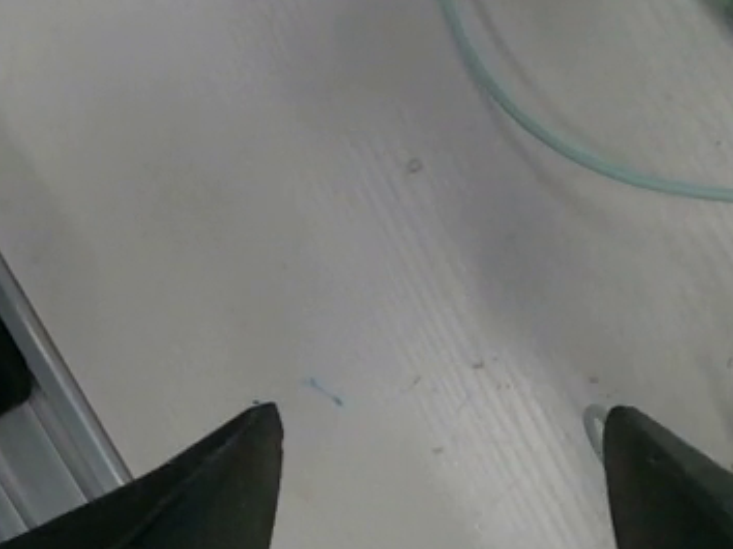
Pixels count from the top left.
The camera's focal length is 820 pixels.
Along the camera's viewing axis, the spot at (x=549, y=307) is 24.8 cm out.
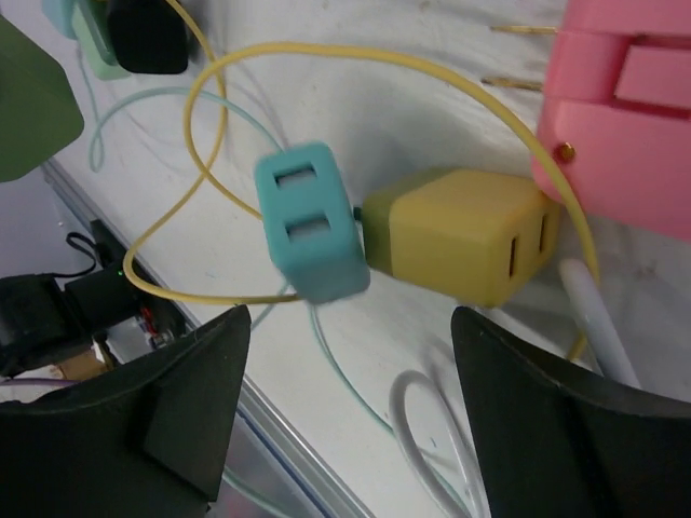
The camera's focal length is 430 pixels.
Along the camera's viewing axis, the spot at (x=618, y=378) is 9.7 cm out.
